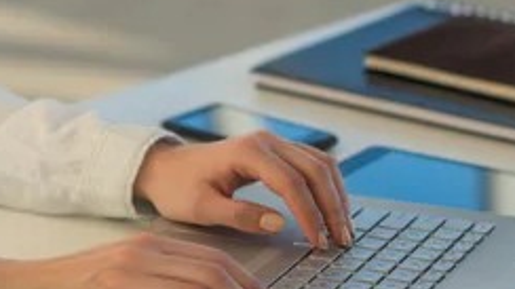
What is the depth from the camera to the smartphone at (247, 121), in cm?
243.7
